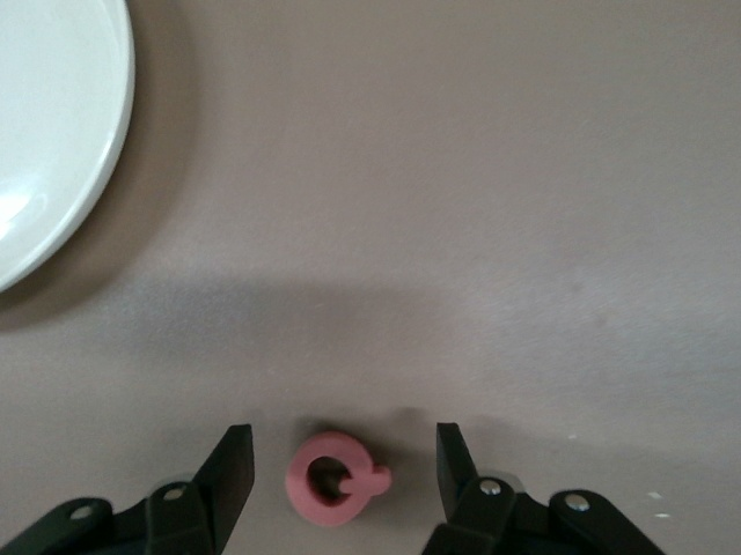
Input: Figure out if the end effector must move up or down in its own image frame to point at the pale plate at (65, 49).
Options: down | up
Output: up
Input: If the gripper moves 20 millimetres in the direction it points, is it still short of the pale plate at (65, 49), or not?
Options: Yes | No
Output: Yes
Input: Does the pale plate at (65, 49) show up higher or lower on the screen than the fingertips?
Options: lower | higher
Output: higher
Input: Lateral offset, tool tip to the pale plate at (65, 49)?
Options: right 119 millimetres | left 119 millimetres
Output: left 119 millimetres
